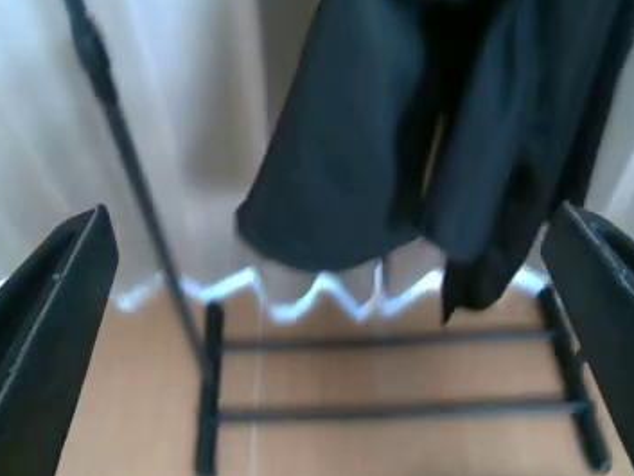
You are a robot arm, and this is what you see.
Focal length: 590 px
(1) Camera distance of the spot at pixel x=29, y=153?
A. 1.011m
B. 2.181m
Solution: A
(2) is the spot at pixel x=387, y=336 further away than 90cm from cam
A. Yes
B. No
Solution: A
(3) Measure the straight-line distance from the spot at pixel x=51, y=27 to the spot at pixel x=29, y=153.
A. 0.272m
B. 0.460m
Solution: A
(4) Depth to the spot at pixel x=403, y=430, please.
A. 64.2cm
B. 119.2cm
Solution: B
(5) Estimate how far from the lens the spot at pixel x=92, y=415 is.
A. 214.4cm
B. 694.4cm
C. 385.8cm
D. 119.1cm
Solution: D
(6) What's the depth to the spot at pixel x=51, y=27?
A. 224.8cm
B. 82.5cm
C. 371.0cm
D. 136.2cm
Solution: B
